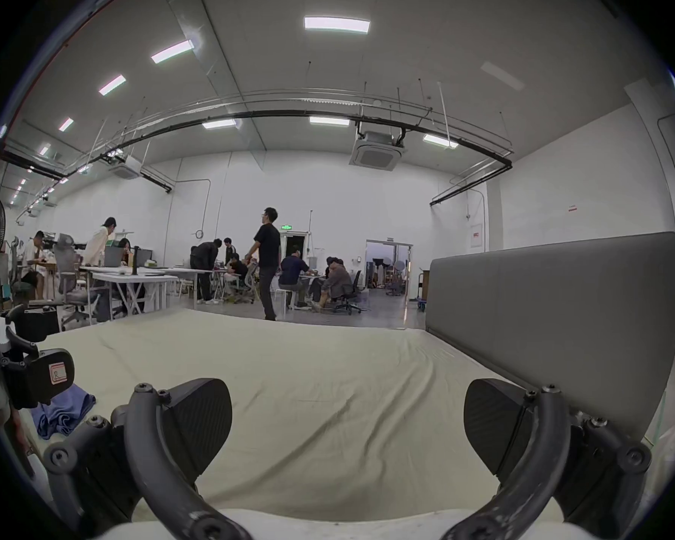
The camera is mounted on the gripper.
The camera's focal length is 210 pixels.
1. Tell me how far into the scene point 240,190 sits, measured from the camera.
About 7.08 m
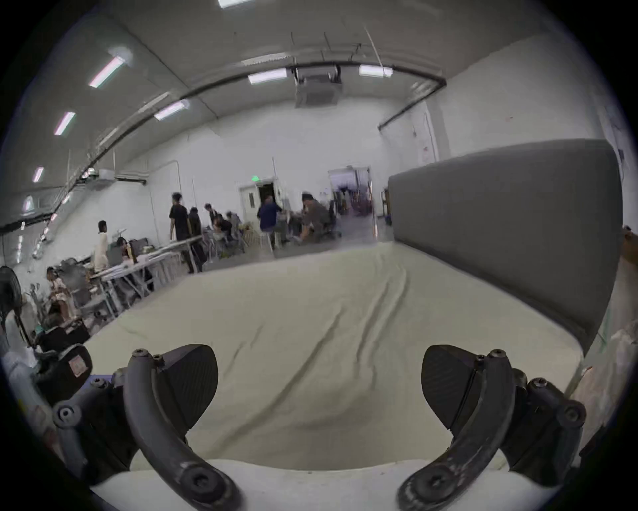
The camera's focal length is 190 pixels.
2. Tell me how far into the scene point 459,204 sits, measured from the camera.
About 0.66 m
